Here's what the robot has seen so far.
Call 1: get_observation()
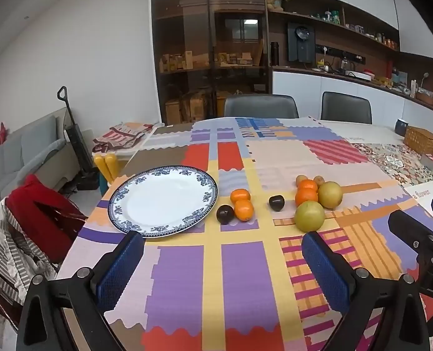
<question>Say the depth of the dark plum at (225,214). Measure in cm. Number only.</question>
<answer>29.5</answer>
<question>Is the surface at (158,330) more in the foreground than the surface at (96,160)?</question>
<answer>yes</answer>
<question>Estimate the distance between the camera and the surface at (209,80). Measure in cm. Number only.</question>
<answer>130.8</answer>
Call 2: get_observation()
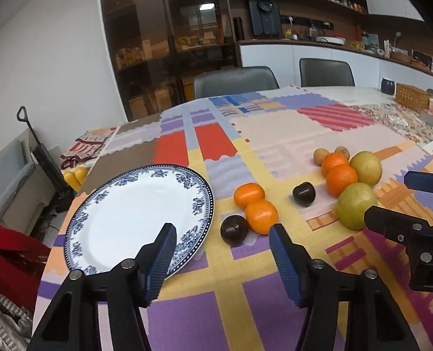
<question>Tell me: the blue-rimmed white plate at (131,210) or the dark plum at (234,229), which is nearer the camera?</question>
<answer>dark plum</answer>
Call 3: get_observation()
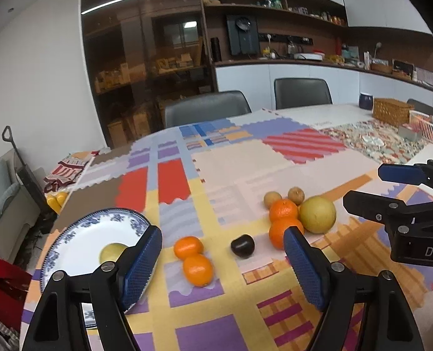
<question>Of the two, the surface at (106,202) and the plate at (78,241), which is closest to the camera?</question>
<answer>plate at (78,241)</answer>
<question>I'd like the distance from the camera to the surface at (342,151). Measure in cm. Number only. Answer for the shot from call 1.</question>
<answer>50.8</answer>
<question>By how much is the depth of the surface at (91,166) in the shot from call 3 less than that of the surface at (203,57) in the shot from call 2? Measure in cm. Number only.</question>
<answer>65.3</answer>
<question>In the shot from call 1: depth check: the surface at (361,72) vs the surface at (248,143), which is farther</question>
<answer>surface at (361,72)</answer>
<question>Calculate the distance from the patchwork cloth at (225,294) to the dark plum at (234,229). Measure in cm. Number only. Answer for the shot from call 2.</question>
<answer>6.1</answer>
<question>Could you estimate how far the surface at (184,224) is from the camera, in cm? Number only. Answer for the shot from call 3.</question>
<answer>27.5</answer>
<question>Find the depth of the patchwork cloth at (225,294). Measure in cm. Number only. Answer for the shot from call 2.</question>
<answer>14.2</answer>
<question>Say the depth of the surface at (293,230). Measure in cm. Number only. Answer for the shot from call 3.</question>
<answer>10.1</answer>
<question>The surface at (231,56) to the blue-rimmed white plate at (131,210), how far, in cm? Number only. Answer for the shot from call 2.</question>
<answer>139.2</answer>
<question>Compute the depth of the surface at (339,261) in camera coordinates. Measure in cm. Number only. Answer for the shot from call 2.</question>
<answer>14.0</answer>
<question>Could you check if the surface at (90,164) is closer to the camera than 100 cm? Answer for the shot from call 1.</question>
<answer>no</answer>
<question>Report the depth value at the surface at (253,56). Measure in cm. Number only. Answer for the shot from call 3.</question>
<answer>143.3</answer>
